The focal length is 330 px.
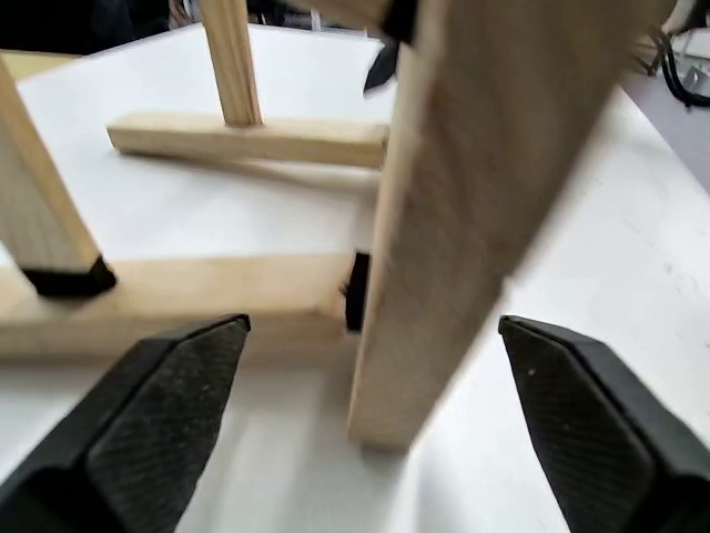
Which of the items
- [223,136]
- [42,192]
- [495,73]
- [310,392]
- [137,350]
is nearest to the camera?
[495,73]

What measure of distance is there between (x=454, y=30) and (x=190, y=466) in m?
0.09

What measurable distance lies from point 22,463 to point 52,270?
94 mm

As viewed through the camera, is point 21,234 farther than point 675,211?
No

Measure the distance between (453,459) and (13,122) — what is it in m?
0.16

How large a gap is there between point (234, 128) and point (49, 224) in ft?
0.56

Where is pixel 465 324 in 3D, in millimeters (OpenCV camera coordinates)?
(19, 6, 65)

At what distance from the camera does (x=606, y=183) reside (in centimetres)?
26.7

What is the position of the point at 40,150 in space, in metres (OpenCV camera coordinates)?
(-0.091, -0.040, 0.093)

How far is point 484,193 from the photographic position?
46 millimetres

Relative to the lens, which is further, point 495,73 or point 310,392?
point 310,392

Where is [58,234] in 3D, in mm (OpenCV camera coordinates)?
(-95, -18, 103)

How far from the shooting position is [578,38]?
0.03 m

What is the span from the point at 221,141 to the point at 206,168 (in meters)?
0.02

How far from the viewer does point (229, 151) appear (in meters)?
0.24

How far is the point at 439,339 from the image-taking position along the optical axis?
69 mm

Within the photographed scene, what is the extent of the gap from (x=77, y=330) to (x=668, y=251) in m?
0.31

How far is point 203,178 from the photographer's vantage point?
240 mm

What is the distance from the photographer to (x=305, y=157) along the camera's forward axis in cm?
23.7

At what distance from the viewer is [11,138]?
86 mm

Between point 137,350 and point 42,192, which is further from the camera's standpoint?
point 42,192

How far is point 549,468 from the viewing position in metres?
0.07

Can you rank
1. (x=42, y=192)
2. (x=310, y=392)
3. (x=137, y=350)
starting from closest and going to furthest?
(x=137, y=350)
(x=42, y=192)
(x=310, y=392)
